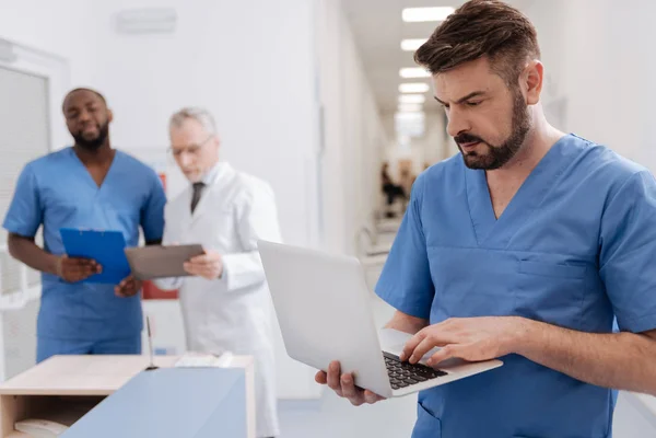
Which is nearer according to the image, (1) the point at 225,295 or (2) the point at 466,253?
(2) the point at 466,253

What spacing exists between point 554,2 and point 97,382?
3725 mm

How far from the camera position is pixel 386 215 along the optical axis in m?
13.8

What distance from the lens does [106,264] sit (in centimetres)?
216

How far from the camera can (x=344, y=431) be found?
3.03 m

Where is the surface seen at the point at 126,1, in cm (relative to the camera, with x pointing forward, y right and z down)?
(338, -115, -124)

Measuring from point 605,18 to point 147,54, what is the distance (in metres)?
2.58

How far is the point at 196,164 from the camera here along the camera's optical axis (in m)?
2.38

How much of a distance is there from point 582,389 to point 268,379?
59.9 inches

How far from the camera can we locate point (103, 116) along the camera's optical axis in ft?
7.73

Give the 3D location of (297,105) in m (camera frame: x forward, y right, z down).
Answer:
(3.33, -0.17, -0.64)

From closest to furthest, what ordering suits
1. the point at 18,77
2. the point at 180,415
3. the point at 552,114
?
the point at 180,415 → the point at 18,77 → the point at 552,114

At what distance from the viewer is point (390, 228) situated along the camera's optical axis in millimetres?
10312

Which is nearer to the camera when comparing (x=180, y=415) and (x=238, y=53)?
(x=180, y=415)

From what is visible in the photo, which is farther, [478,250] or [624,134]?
[624,134]

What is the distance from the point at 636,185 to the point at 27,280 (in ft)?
9.24

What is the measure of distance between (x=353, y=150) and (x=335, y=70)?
1686 millimetres

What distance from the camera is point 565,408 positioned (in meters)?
1.00

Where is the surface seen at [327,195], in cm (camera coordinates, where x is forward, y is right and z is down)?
(367, 0, -15)

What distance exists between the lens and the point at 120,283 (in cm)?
227

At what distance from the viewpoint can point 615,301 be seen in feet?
3.16

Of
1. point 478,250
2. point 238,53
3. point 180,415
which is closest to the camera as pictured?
point 478,250

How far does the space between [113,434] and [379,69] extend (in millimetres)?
7696
